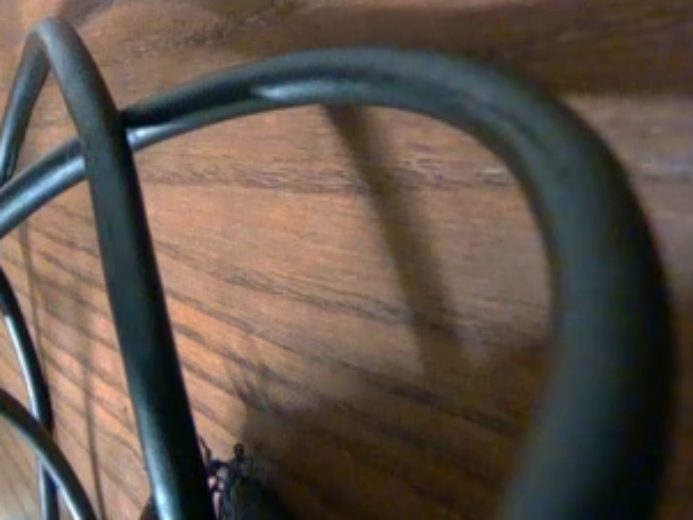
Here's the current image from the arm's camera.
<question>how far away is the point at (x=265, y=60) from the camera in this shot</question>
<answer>Roughly 6.9 centimetres.</answer>
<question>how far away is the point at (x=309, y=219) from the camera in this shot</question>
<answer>Roughly 7.5 centimetres.</answer>
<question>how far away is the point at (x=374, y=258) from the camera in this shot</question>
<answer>Roughly 6.9 centimetres.</answer>
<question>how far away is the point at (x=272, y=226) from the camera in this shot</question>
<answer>Roughly 8.0 centimetres.</answer>
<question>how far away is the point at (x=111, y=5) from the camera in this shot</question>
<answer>Roughly 10.0 centimetres.</answer>
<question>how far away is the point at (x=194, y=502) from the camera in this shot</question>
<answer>Roughly 7.3 centimetres.</answer>
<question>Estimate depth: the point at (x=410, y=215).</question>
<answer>Maybe 6.4 centimetres.</answer>
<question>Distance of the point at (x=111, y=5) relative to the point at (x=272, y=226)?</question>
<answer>Just about 4.5 centimetres.</answer>
